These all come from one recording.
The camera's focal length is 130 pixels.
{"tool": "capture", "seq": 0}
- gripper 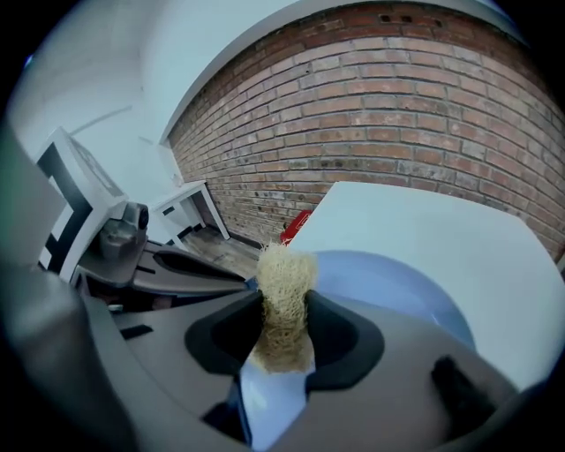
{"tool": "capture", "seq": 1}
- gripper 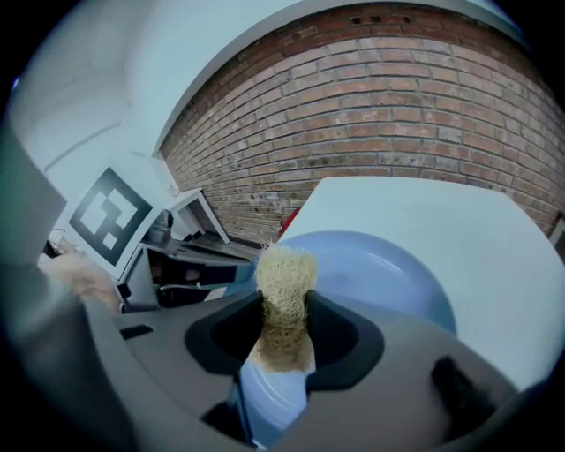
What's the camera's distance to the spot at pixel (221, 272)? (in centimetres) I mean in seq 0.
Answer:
Roughly 13cm.
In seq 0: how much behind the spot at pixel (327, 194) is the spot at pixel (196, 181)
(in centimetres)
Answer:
Roughly 101cm.
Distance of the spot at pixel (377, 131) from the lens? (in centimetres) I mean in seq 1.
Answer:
Roughly 39cm.
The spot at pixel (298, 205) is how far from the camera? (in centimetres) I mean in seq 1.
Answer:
Roughly 82cm.
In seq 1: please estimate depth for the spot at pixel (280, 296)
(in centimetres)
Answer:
Roughly 9cm.
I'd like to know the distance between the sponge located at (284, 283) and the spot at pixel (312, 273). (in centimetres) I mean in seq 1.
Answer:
Roughly 2cm.
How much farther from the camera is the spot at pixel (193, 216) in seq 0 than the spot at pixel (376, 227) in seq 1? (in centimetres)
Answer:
173cm.
